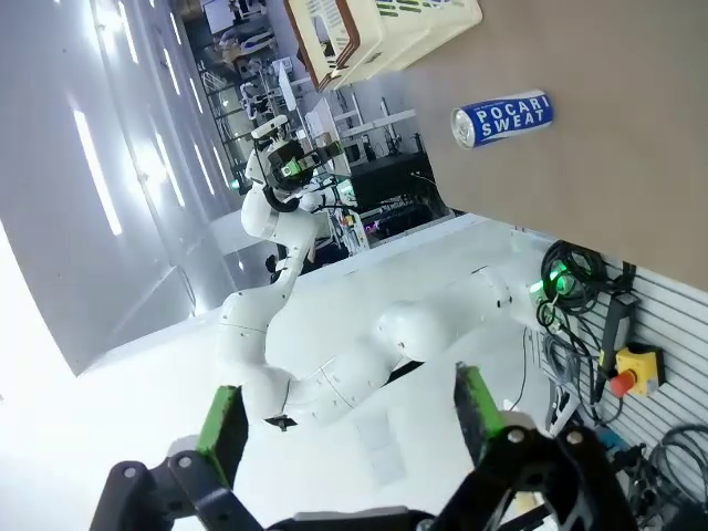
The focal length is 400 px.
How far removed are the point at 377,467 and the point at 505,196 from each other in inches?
29.34

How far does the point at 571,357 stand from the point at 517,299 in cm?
15.3

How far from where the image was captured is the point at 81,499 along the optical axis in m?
1.013

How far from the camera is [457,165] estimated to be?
703 mm

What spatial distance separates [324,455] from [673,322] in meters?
0.815

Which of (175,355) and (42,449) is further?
(42,449)

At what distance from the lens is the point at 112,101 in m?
3.043

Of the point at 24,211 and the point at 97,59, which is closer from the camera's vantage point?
the point at 24,211

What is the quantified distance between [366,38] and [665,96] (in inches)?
14.47

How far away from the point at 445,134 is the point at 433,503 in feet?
3.254

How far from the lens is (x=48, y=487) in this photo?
3.338 feet

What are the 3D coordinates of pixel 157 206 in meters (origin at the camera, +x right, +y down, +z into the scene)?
(-1.907, -0.639, 3.489)

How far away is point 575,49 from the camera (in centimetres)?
36.1

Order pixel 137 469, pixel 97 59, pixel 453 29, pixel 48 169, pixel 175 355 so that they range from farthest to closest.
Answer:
pixel 97 59 > pixel 48 169 > pixel 175 355 > pixel 453 29 > pixel 137 469

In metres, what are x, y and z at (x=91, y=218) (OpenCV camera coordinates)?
(-1.846, -0.377, 2.339)

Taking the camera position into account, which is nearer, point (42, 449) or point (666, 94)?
point (666, 94)

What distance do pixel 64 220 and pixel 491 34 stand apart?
2.562 meters

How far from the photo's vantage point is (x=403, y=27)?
1.482ft

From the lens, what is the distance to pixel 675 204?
1.045ft

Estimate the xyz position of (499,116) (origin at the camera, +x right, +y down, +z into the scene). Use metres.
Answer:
(0.170, -0.182, 0.420)

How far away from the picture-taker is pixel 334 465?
929 millimetres

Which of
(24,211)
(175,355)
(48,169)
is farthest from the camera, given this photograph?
(48,169)

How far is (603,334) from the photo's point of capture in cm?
52.6
